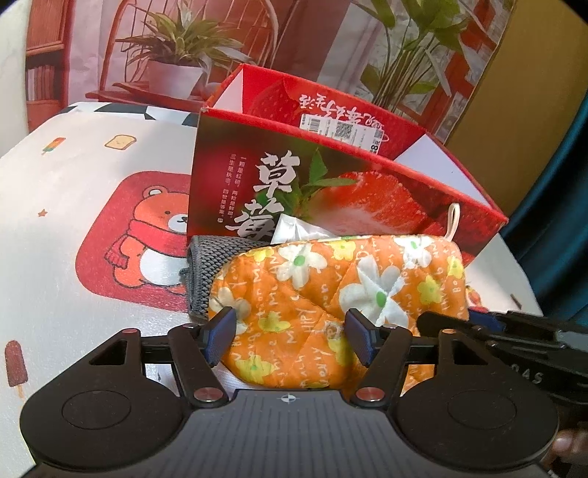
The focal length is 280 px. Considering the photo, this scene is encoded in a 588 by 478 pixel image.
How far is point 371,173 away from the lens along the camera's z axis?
0.18 metres

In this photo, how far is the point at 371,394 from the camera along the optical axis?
0.189ft

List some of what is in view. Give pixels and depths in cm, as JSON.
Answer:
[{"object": "cartoon tablecloth", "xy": [73, 228], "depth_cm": 20.2}]

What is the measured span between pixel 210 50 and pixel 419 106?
0.52 meters

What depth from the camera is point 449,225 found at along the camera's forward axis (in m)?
0.21

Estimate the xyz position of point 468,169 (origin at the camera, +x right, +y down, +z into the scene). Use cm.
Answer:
(51.3, -22.5, 63.3)

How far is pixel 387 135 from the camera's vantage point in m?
0.38

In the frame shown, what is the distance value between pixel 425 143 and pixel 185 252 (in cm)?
37.5

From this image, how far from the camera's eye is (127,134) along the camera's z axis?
0.34m

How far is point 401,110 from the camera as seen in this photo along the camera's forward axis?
581mm

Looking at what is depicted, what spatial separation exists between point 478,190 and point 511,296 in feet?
0.81

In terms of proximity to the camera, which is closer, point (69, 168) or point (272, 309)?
point (272, 309)

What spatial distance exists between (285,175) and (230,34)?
0.51 meters

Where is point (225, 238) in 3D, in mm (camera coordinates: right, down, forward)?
(-48, -7, 208)

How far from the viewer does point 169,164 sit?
0.31 meters

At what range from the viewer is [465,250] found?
9.70 inches

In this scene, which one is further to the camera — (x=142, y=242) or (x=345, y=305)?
(x=142, y=242)

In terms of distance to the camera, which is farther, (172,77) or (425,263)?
(172,77)
